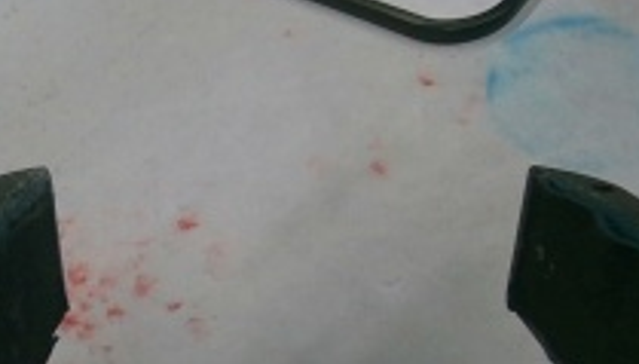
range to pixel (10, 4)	20.9 cm
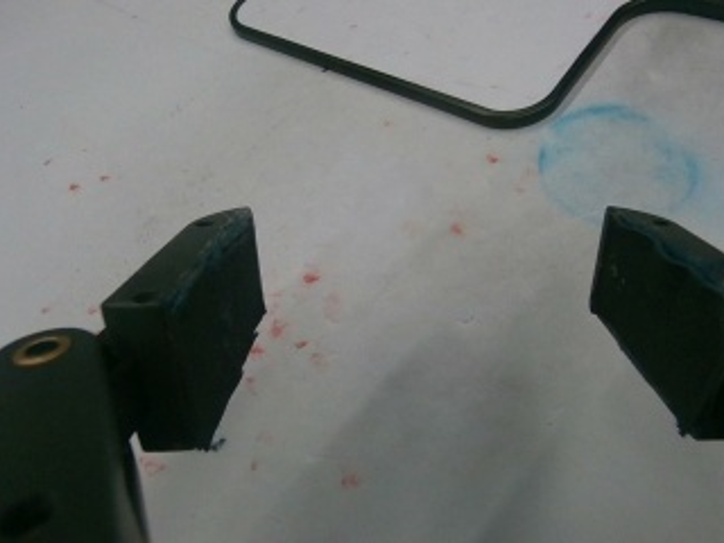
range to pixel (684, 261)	7.6 cm
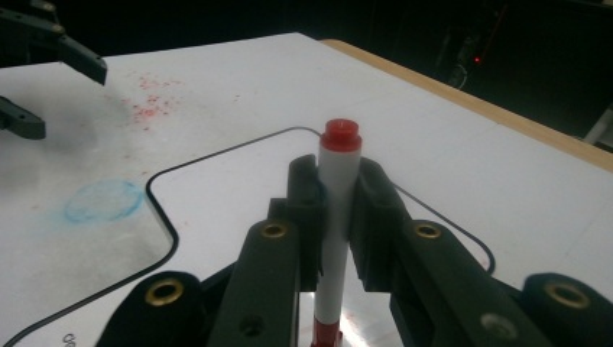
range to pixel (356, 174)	8.9 cm
